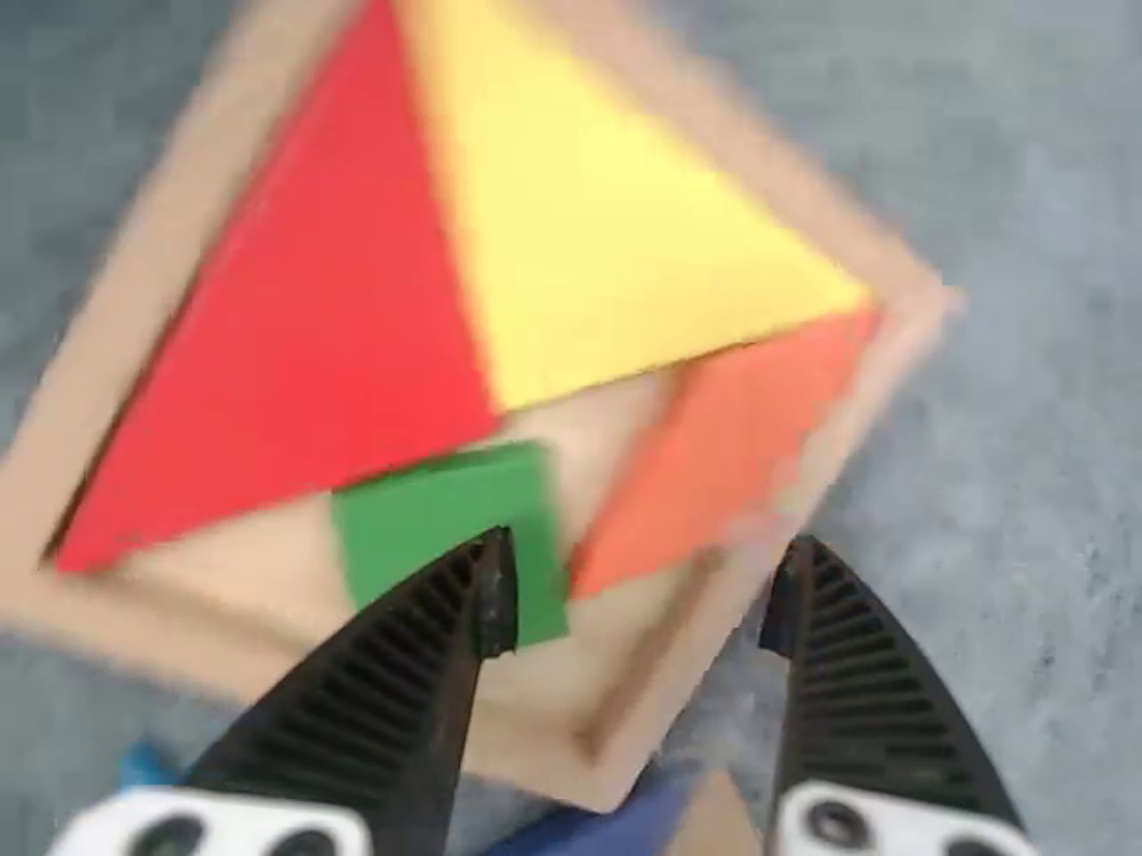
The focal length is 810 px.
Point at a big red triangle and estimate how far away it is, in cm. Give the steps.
Pixel: (314, 366)
Endpoints: (202, 274), (491, 426)
Size in the image = √((491 - 202)² + (426 - 274)²) = 327 px
Physical size ≈ 4.9 cm
Distance from the camera = focal length × physical size / size in the image = 810 × 4.9 / 327 = 12.1 cm
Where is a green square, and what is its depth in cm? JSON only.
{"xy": [402, 518], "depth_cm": 13.2}
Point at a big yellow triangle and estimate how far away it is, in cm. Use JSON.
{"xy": [616, 257], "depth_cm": 13.4}
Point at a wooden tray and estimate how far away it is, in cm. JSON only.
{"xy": [573, 714], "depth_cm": 16.7}
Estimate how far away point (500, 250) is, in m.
0.128
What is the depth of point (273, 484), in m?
0.127
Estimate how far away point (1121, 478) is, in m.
0.190
